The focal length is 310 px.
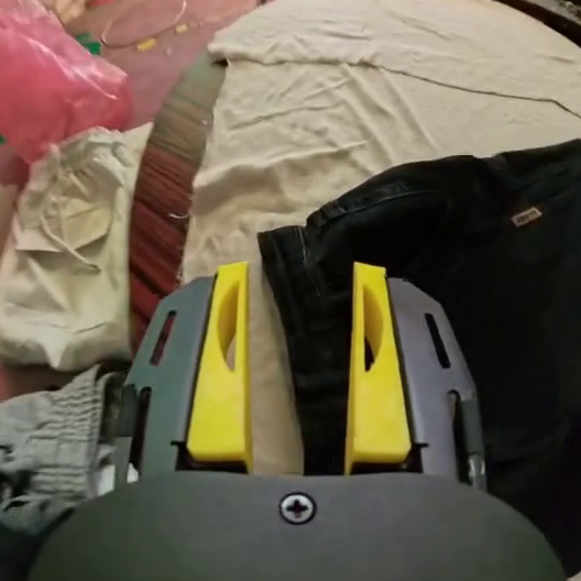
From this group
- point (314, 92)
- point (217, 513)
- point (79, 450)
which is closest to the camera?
point (217, 513)

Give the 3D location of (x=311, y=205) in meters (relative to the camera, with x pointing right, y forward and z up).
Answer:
(0.024, 0.331, 0.094)

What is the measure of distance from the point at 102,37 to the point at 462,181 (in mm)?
1080

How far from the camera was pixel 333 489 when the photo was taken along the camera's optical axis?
51mm

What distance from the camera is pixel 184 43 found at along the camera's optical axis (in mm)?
584

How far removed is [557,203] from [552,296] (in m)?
0.143

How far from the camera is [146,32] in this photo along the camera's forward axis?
24.63 inches

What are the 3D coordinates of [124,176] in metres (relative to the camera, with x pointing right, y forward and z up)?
(-0.236, 0.383, 0.158)

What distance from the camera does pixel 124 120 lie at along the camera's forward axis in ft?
1.609

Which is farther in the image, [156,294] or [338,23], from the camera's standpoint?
[338,23]

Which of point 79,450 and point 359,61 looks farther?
point 359,61

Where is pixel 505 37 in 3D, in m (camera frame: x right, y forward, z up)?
(0.520, 0.472, 0.601)

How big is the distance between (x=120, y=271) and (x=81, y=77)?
1.252 feet

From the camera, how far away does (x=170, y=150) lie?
14.27 inches

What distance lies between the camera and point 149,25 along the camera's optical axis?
2.094 feet

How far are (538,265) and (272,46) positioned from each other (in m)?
0.522

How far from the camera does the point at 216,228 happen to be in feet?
1.064

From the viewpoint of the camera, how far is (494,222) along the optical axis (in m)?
0.309

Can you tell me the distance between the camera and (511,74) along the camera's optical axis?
423mm

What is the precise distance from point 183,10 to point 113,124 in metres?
0.545

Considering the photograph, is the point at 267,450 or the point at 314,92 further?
the point at 314,92

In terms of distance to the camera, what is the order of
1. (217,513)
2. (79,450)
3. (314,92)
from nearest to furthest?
(217,513)
(79,450)
(314,92)

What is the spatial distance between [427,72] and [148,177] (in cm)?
47.4
